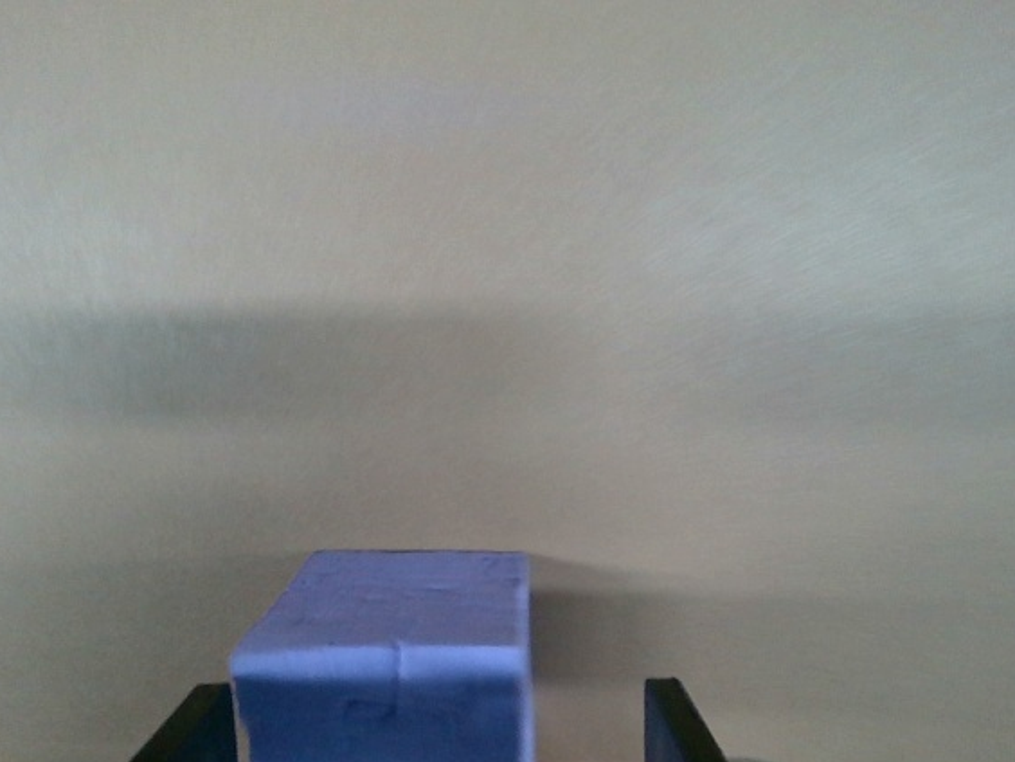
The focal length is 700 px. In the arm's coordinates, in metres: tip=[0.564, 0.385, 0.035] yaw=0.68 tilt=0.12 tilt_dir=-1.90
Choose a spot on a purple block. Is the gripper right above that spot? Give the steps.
Purple block: at (391, 723)
Going straight down, the gripper lands at: (442, 688)
Offset right in the image ~ -0.006 m
Offset up in the image ~ 0.009 m (measured parallel to the ground, though from here the point appears below the landing spot)
Image right, in the arm's axes = (cos(yaw), sin(yaw)) = (cos(0.68), sin(0.68)) = (0.778, 0.629)
Image up, in the arm's axes = (-sin(yaw), cos(yaw)) = (-0.629, 0.778)
Move = offset right * image right + offset up * image up = -0.006 * (0.778, 0.629) + 0.009 * (-0.629, 0.778) = (-0.010, 0.003) m
New position = tip + move = (0.564, 0.385) + (-0.010, 0.003) = (0.554, 0.388) m
Length of the move = sqrt((-0.010)**2 + 0.003**2) = 0.010 m
Lined up (within 0.02 m)? 0.010 < 0.02, so yes
